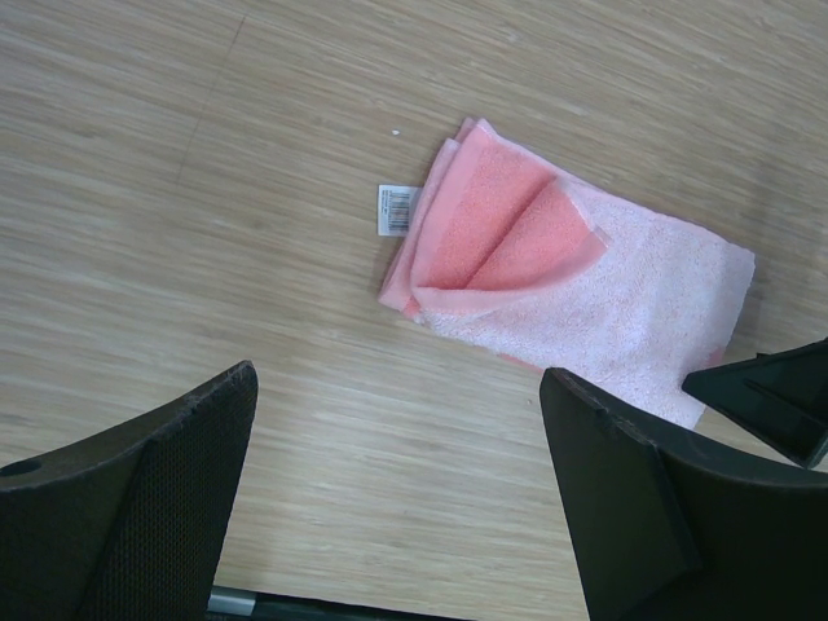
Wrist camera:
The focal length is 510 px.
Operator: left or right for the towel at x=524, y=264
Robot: Right
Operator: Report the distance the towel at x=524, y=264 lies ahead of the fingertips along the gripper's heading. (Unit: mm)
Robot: Roughly 137 mm
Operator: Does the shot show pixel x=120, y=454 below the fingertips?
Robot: Yes
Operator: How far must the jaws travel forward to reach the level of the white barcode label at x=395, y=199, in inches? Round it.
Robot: Roughly 7 in
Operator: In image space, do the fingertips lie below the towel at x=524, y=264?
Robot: Yes
